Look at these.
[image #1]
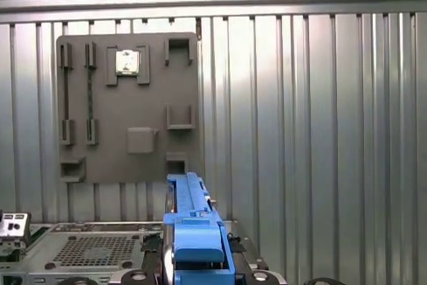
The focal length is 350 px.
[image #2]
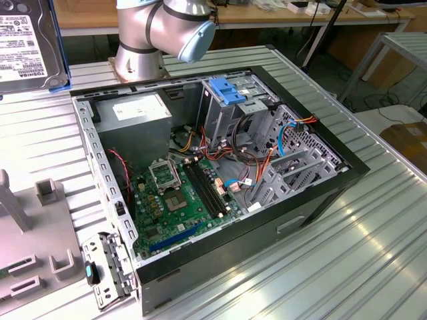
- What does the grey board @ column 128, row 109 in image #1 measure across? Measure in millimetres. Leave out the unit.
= 204
